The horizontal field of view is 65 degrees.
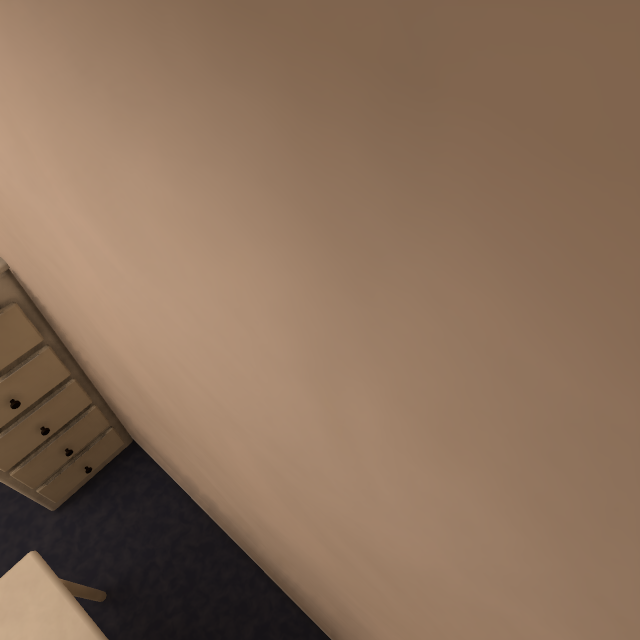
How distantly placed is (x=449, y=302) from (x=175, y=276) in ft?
0.98

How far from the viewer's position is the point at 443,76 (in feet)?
0.51

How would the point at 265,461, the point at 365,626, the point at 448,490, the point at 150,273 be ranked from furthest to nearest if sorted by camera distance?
the point at 365,626, the point at 265,461, the point at 150,273, the point at 448,490

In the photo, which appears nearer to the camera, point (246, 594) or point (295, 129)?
point (295, 129)

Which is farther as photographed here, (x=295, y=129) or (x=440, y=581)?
(x=440, y=581)

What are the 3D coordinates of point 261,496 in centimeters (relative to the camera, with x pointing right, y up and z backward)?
(-10.7, -32.3, -91.7)

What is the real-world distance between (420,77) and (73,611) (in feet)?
5.60

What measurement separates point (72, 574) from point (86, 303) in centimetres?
179.6

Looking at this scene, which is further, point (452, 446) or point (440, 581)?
point (440, 581)

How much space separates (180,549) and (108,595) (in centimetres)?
32.4

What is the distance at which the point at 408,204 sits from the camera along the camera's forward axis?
20.0cm

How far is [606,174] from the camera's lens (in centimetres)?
14.1

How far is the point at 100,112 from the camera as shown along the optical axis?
0.34 meters

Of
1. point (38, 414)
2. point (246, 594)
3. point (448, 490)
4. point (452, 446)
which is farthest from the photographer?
point (246, 594)

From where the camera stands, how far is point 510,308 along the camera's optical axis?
199 mm

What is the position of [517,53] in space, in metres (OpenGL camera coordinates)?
(0.054, 0.073, -0.137)

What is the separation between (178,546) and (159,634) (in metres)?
0.33

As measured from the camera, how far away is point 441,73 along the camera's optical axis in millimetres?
155

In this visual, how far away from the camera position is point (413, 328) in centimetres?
25.3

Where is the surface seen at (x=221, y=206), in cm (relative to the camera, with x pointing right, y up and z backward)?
(-6.1, 7.0, -30.8)

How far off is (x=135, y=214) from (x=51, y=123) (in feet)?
0.33

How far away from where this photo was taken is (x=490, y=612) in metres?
0.46

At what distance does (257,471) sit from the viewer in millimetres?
786
